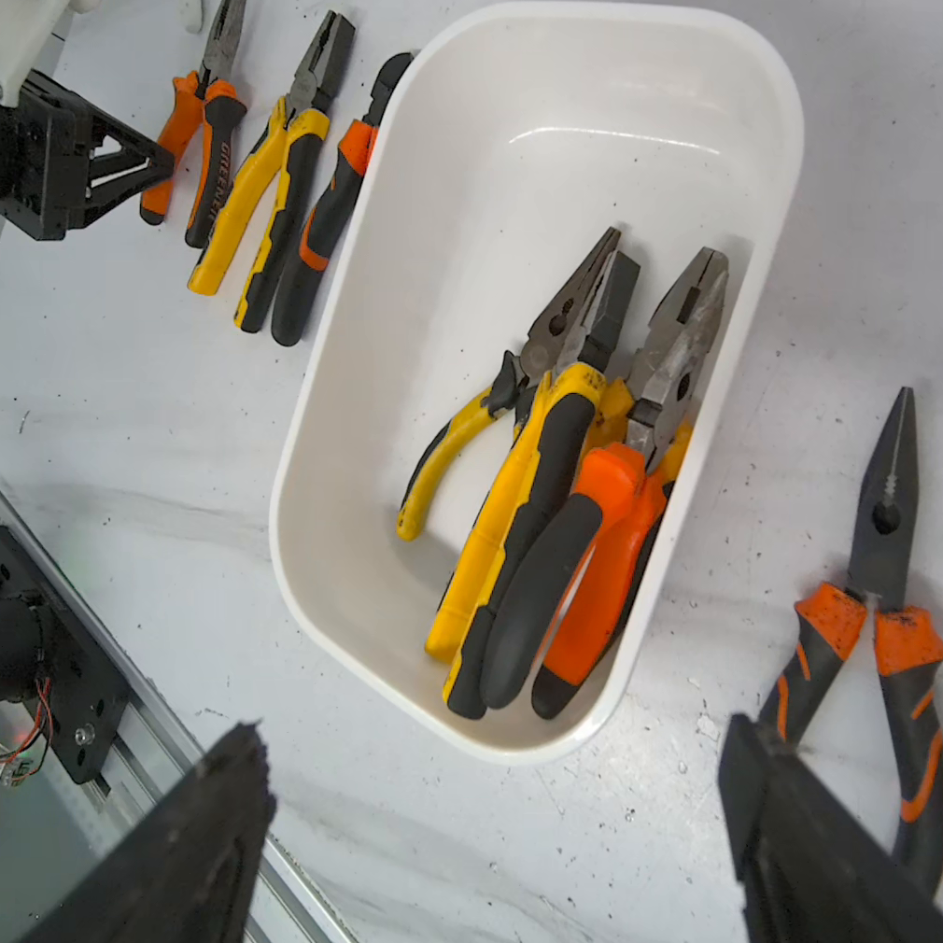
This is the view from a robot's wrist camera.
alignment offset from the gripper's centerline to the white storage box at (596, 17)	3 centimetres to the right, 10 centimetres up
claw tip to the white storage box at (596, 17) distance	22 centimetres
